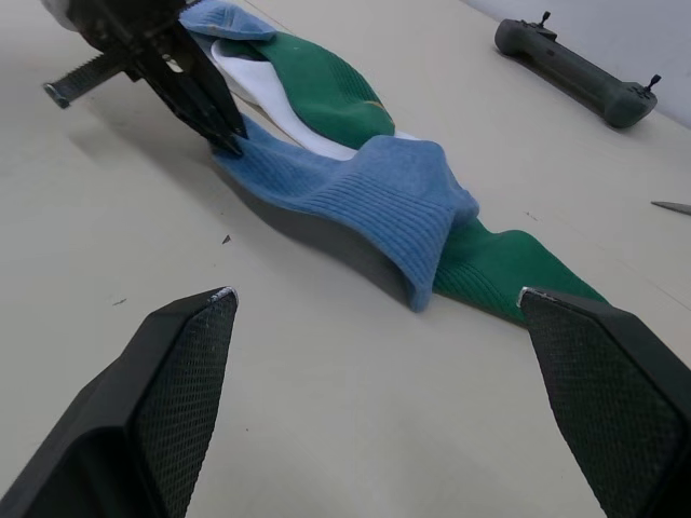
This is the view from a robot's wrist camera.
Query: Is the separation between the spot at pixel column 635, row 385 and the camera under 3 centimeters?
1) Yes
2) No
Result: 2) No
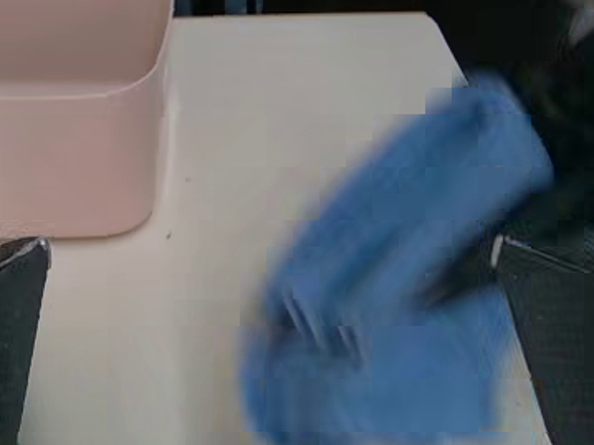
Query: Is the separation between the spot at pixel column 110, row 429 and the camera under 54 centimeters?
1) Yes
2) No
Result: 1) Yes
